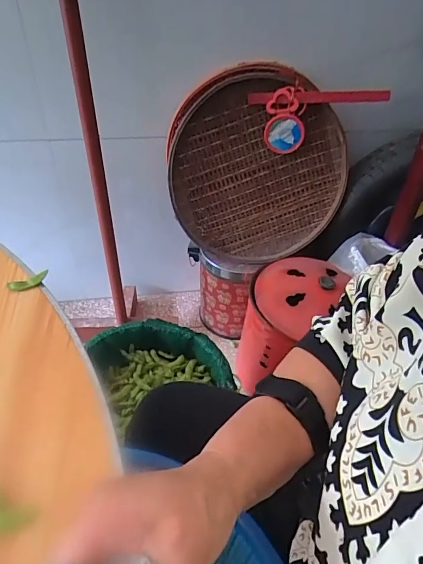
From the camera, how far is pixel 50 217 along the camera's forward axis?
141.4 cm

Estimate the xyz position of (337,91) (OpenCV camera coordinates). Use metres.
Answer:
(0.357, -0.540, 1.173)

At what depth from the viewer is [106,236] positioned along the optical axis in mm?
1063

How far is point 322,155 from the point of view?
1.24 metres

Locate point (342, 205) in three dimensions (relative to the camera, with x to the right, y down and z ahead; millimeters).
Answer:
(395, -230, 1244)

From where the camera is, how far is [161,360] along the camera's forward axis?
2.983ft

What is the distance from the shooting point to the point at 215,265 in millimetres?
1228

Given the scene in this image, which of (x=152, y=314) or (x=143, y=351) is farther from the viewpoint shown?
(x=152, y=314)

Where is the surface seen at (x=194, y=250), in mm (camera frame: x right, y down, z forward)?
(-54, -98, 1297)

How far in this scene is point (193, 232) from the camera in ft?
3.98

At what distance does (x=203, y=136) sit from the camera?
3.768ft

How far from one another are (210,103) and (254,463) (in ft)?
3.59

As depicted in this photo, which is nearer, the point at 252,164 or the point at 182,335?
the point at 182,335

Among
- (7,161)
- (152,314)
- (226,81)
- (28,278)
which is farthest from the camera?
(152,314)

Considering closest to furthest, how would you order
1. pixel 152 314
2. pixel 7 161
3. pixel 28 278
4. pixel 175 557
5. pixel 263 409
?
pixel 175 557
pixel 263 409
pixel 28 278
pixel 7 161
pixel 152 314

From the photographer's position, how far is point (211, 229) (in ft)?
4.00

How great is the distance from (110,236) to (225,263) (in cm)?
34.9

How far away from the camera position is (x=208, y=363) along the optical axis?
893 millimetres

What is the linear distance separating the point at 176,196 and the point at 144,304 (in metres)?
0.50

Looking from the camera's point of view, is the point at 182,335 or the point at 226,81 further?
the point at 226,81

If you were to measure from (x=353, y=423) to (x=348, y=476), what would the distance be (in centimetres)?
2.9

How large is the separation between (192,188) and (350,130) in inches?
20.78

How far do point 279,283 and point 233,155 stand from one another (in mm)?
398
